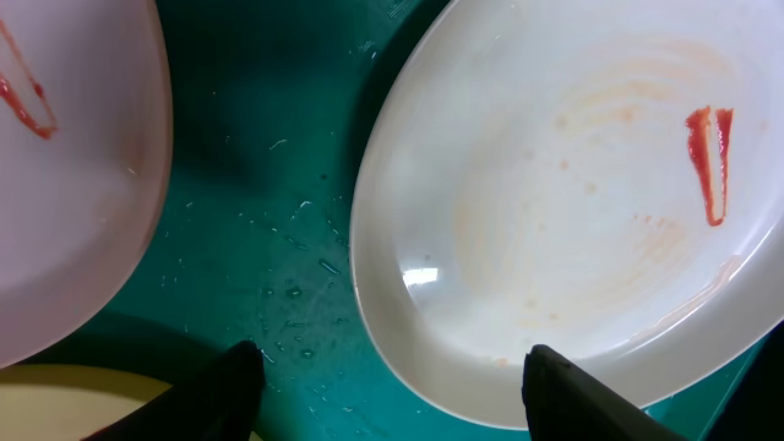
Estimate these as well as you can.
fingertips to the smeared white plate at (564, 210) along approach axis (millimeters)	59
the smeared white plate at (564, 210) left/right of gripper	right
